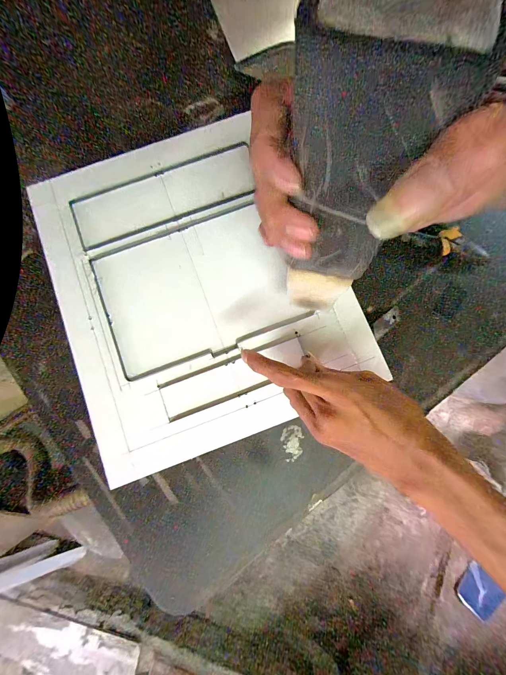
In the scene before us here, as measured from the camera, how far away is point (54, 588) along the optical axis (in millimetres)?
870

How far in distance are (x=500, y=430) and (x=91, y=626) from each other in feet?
3.973

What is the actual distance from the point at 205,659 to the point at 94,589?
1.330 feet

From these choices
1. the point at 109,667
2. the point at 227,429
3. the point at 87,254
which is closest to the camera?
the point at 227,429

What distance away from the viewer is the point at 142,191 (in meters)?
0.336

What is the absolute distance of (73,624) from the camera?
32.98 inches

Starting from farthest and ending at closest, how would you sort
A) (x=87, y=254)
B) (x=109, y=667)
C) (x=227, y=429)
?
(x=109, y=667), (x=87, y=254), (x=227, y=429)

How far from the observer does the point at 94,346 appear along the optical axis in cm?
30.5

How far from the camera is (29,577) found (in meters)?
0.847

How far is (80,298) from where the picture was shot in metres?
0.314

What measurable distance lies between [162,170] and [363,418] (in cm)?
35.3

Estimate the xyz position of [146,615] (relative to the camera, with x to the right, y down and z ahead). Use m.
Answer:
(-0.337, 0.877, 0.865)

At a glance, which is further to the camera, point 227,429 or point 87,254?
point 87,254

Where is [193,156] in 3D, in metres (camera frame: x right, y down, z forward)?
(-0.072, -0.220, 0.333)

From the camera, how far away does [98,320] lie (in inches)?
12.19

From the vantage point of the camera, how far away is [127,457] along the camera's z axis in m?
0.284

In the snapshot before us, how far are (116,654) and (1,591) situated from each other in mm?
389

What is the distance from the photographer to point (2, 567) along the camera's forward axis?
0.799 m

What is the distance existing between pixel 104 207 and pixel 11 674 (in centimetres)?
135.4

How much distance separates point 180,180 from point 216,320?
180 millimetres

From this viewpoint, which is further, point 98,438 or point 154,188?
point 154,188

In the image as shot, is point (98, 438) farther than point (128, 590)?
No

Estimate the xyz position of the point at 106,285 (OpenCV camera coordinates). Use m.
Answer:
(-0.168, -0.059, 0.314)
